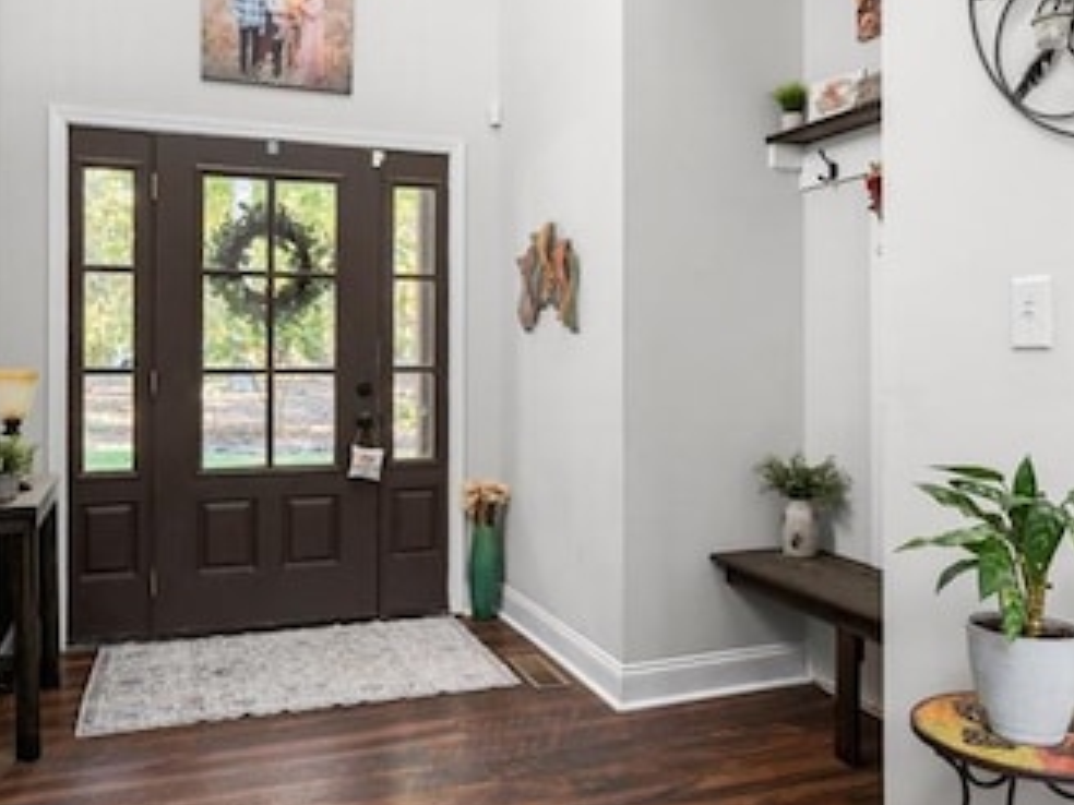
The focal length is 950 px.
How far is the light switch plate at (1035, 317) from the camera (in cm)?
171.2
